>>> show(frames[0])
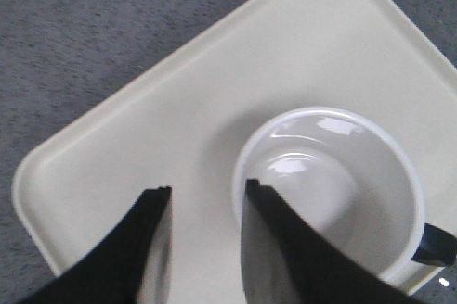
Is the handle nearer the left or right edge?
right
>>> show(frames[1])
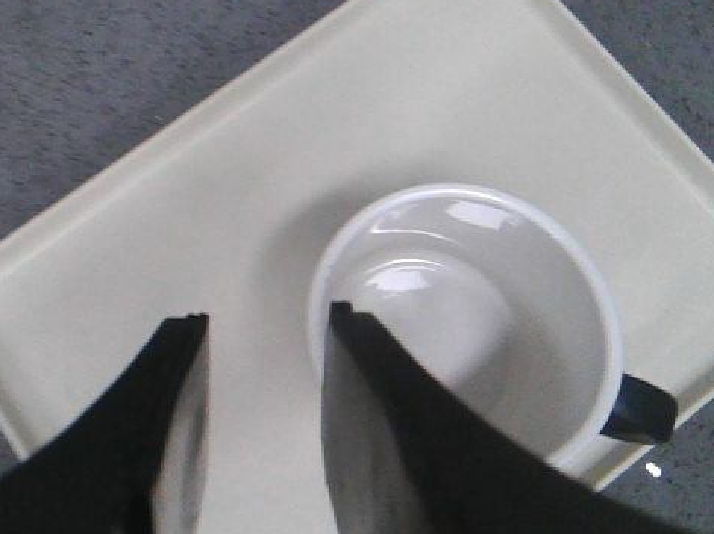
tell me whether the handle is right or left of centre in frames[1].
right
